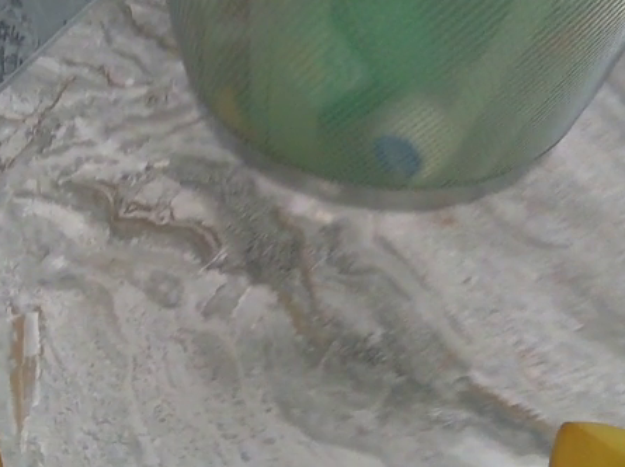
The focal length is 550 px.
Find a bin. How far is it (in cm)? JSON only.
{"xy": [412, 39], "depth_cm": 17.5}
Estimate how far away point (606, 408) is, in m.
0.207
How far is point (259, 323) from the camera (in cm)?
22.8
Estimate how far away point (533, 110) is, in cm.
20.8
